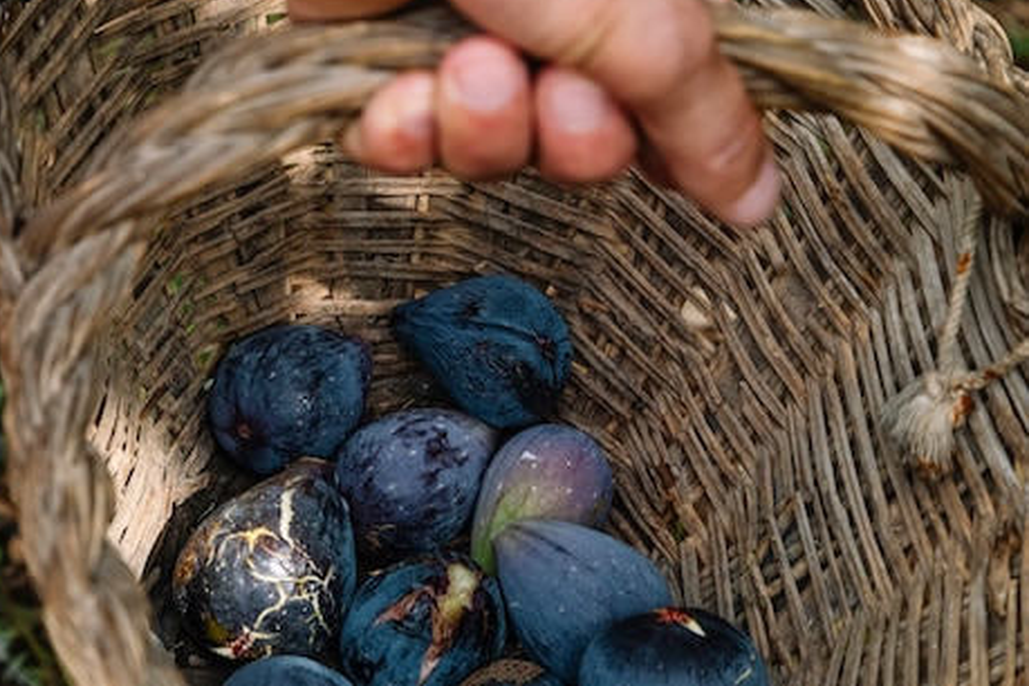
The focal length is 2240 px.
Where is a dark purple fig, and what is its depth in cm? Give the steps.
Pixel: (270, 568)
Edges: (209, 649), (335, 485)
Size in the image = sqrt((335 - 209)**2 + (649 - 485)**2) = 207 px
Real size ~ 6.0 cm
Depth = focal length * real size / size in the image = 2240 * 6.0 / 207 = 64.9 cm
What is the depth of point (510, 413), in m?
0.71
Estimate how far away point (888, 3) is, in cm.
62.5
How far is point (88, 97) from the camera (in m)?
0.67
